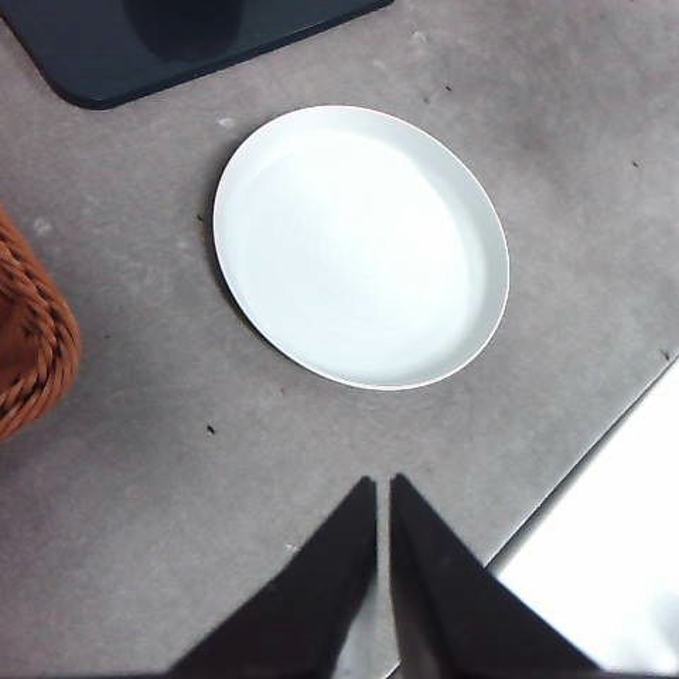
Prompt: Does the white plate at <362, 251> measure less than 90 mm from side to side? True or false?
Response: false

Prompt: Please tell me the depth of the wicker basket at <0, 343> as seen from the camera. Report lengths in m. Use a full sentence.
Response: From the lens, the wicker basket at <0, 343> is about 0.286 m away.

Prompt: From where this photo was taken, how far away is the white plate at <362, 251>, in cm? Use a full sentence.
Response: In camera coordinates, the white plate at <362, 251> has a depth of 39.9 cm.

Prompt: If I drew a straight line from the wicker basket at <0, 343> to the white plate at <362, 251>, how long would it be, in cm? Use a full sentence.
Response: The distance separating the wicker basket at <0, 343> and the white plate at <362, 251> is roughly 20.1 cm.

